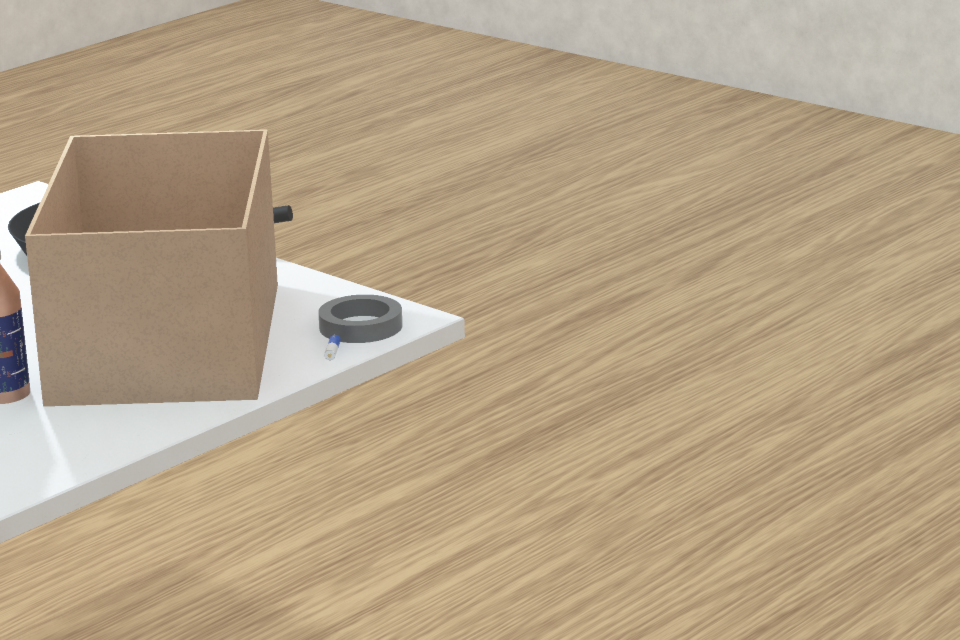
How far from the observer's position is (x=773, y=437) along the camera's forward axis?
15.715 feet

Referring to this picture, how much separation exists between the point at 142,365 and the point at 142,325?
0.052m

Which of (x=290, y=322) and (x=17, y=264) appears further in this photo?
(x=17, y=264)

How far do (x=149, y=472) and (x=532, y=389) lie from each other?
2.168 m

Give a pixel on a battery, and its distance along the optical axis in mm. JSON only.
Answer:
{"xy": [332, 347], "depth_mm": 3158}

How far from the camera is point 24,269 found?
11.436 ft

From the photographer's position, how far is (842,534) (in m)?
4.411

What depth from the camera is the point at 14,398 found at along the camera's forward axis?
3064 millimetres

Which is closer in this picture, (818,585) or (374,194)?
(818,585)

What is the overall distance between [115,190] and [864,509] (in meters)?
1.721

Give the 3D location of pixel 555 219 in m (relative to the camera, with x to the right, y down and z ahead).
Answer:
(0.178, -0.237, 5.947)

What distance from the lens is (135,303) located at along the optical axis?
9.845 ft

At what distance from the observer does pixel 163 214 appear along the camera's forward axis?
11.011 feet

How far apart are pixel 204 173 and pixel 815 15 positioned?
357.4cm

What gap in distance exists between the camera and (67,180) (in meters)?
3.253

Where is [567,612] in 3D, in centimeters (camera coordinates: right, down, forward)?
(14.5, 48.5, 418.2)

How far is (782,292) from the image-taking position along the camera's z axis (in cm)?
547.4

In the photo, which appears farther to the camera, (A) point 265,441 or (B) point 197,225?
(A) point 265,441
